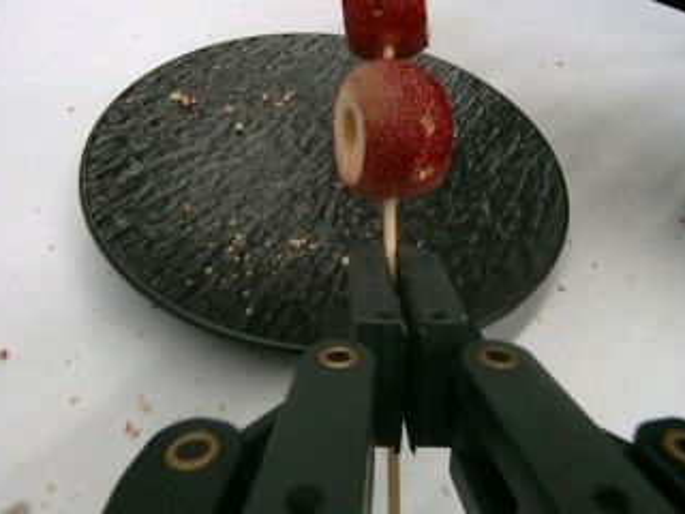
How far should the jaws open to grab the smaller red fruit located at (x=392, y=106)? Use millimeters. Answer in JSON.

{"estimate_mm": 23}

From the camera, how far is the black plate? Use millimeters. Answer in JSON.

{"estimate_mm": 187}

